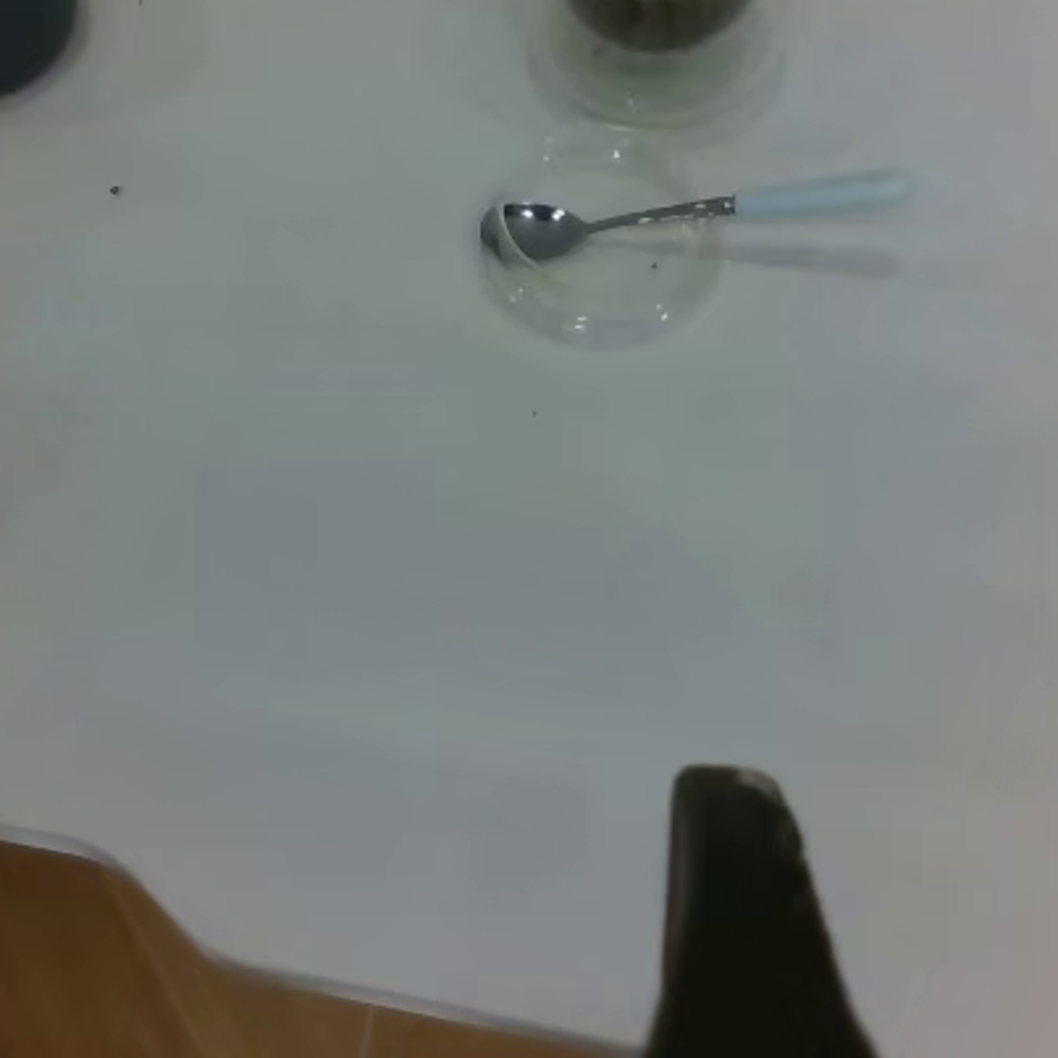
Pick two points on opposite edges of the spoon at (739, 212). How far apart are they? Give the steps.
Physical size ≈ 15.5 cm
Opposite edges: (483, 235), (907, 198)
Size in the image = √((907 - 483)² + (235 - 198)²) = 426 px
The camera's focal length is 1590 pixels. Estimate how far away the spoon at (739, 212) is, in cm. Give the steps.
Distance from the camera = focal length · physical size / size in the image = 1590 · 15.5 / 426 = 57.9 cm
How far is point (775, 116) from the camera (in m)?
0.609
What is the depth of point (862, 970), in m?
0.454
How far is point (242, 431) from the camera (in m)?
0.552
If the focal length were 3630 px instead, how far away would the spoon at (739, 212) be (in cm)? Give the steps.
Distance from the camera = focal length · physical size / size in the image = 3630 · 15.5 / 426 = 132.1 cm
